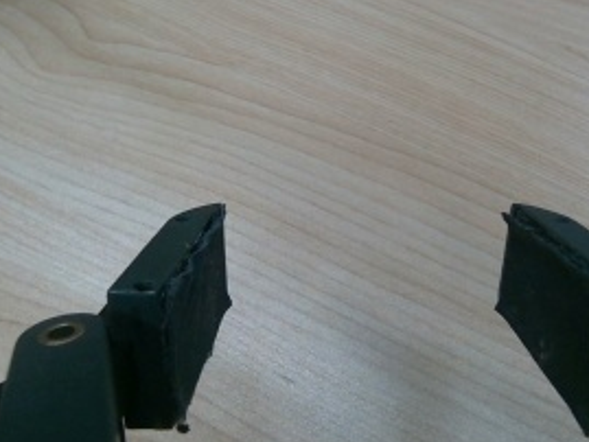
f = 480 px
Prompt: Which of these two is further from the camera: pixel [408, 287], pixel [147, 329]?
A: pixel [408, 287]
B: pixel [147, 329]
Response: A

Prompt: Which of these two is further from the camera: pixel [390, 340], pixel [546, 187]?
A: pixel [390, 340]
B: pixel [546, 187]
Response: B

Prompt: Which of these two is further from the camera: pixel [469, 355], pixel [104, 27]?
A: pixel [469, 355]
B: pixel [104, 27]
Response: B

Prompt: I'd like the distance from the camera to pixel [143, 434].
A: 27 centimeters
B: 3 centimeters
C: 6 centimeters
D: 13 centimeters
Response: D

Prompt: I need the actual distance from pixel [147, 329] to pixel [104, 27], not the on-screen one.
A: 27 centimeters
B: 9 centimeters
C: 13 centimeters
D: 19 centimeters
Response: D

